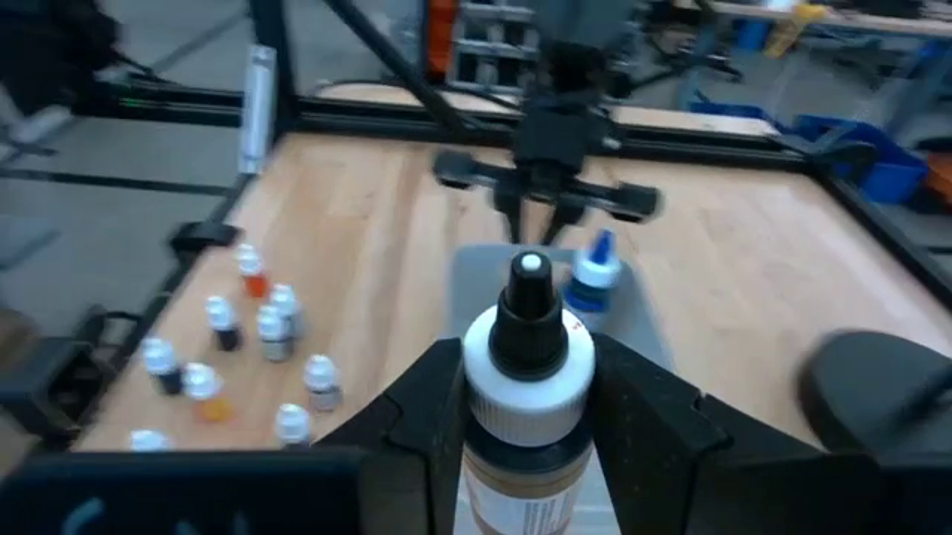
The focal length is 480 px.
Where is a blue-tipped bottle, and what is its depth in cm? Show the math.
Pixel: (597, 266)
Edge pixels: (573, 271), (612, 284)
Size in the image = √((612 - 573)² + (284 - 271)²) = 41 px
True size ≈ 2.7 cm
Depth = focal length · true size / size in the image = 480 · 2.7 / 41 = 31.6 cm
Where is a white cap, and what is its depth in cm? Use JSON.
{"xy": [292, 421], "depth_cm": 28.4}
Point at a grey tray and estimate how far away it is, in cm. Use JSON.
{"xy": [484, 283], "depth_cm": 32.9}
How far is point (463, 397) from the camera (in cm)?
9.3
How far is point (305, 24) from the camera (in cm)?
335.0
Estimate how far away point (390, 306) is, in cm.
41.2
